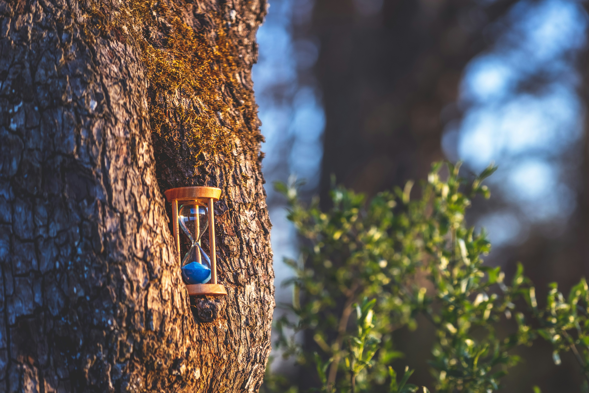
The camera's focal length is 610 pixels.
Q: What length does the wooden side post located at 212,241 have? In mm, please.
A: 71 mm.
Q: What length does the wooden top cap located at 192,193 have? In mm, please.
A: 45 mm.
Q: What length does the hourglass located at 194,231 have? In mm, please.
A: 90 mm.
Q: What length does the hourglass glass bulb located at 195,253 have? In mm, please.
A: 68 mm.
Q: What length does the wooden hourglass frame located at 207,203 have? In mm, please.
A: 90 mm.
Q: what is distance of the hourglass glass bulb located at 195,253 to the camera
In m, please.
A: 0.512 m.
